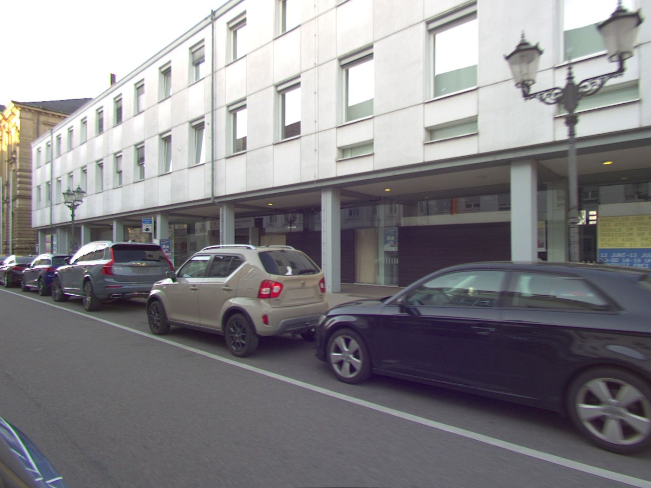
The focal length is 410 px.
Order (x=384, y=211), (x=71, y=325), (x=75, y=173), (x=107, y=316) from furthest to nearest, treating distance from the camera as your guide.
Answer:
(x=75, y=173)
(x=384, y=211)
(x=107, y=316)
(x=71, y=325)

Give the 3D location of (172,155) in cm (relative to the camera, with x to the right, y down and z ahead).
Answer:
(-761, -428, 2059)

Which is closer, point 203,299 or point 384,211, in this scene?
point 203,299

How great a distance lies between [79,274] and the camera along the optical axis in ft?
35.8

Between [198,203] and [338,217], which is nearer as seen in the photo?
[338,217]

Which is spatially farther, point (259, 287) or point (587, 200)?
point (587, 200)

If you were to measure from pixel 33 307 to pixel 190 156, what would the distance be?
391 inches

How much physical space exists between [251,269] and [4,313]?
8381 millimetres

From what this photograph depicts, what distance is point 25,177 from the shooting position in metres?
46.3

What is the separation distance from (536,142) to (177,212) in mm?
18295

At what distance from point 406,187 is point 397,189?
17.3 inches

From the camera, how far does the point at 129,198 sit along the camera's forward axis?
24.2 meters

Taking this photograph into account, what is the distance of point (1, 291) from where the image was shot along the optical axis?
17081mm

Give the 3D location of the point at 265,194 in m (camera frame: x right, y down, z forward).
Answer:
(-2.28, -1.82, 15.56)

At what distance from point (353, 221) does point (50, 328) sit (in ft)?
44.4

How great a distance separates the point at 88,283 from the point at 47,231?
35.8 metres

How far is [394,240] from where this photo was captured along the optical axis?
15.2 meters

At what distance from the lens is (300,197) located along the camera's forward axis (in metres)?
16.0

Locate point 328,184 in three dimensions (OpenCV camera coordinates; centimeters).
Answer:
(10, -190, 1329)

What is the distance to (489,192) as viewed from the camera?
14007 mm

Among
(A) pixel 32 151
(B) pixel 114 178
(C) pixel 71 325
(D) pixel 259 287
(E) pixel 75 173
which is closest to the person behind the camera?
(D) pixel 259 287

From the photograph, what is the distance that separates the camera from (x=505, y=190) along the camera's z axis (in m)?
13.5

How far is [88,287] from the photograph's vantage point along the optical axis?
1039cm
